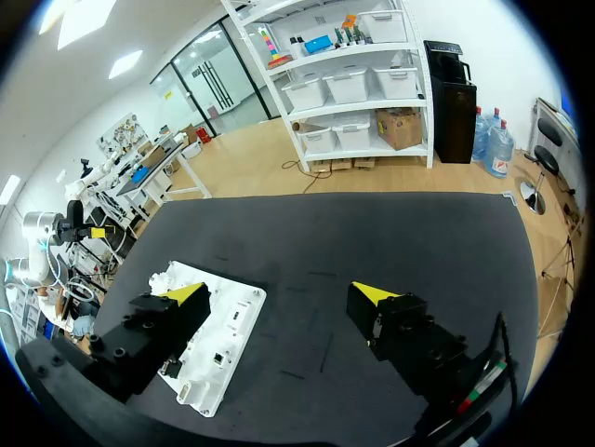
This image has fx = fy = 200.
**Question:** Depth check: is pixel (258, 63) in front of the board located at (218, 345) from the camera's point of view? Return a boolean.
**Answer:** False

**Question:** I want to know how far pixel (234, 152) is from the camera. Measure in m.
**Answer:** 2.736 meters.

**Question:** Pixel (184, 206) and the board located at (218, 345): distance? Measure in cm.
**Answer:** 52.9 centimeters.

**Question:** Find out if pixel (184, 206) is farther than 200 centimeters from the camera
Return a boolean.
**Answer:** False

